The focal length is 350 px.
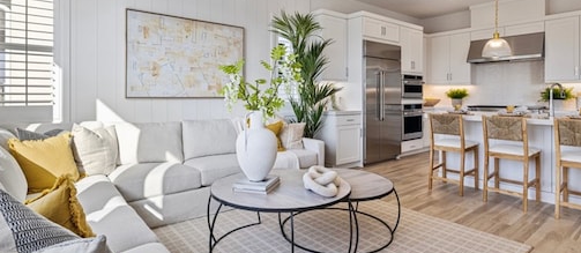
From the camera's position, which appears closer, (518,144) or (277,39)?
(518,144)

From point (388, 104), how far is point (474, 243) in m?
3.32

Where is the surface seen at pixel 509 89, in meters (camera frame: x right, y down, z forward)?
(3.88, -0.65, 6.02)

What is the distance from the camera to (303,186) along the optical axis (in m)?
2.27

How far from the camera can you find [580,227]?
8.95ft

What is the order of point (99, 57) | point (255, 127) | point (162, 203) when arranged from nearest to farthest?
point (255, 127)
point (162, 203)
point (99, 57)

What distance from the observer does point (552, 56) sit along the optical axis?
5.25 metres

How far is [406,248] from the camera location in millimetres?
2378

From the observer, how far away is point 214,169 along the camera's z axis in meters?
3.10

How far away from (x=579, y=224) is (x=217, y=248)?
9.37ft

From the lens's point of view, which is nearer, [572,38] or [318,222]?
[318,222]

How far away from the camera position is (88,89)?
3.38 metres

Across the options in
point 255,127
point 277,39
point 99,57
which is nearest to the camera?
point 255,127

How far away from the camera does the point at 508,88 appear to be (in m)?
6.04

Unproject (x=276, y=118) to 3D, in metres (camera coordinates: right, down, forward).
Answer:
(-0.17, -0.10, 4.22)

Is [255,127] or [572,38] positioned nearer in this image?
[255,127]

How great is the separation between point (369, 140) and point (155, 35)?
331 centimetres

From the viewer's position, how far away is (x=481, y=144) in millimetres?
3826

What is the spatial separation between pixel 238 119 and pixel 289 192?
200 centimetres

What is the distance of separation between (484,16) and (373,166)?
136 inches

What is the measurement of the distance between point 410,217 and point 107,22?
342 centimetres

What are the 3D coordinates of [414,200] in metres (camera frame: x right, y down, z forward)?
(1.25, 0.74, 3.49)

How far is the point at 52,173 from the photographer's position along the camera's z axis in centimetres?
234
